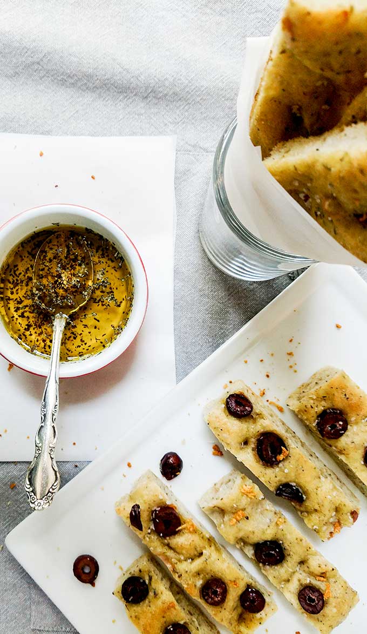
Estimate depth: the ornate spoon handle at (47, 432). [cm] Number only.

44.7

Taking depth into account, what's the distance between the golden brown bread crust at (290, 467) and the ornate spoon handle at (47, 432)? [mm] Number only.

141

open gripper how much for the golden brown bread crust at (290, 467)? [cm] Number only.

3.2

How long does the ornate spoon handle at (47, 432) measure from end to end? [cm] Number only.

10.3

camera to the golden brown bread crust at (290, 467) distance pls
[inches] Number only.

19.1

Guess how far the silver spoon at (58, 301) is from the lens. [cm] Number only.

46.6

